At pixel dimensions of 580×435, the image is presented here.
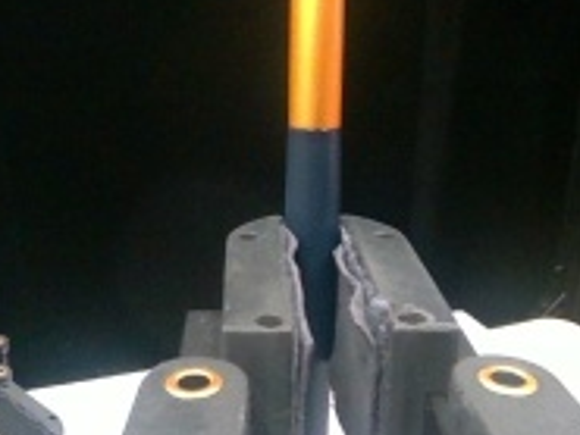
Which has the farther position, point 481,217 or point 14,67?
point 481,217

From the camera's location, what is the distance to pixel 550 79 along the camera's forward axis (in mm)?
1367

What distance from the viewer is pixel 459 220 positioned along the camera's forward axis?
4.542ft

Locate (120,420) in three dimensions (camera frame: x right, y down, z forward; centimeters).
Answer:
(-10.6, 12.8, 41.9)

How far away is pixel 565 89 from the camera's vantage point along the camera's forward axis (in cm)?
138.4

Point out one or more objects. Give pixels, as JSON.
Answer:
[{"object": "brush", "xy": [315, 32]}]

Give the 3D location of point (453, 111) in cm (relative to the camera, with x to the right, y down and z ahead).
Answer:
(30.6, -20.0, 131.2)

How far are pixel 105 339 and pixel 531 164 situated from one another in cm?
90.3

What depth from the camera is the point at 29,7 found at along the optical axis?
0.999m

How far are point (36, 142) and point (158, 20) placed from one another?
273 mm

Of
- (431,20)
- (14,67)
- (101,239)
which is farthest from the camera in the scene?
(431,20)

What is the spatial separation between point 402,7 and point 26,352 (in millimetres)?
892

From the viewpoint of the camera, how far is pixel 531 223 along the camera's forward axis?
1.447 metres

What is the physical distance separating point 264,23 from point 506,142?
55.3 cm

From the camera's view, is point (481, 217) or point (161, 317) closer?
point (161, 317)

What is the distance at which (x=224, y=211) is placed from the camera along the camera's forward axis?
1202 millimetres

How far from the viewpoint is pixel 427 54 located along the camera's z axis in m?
1.261

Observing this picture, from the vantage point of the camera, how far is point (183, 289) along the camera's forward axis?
122.0 cm
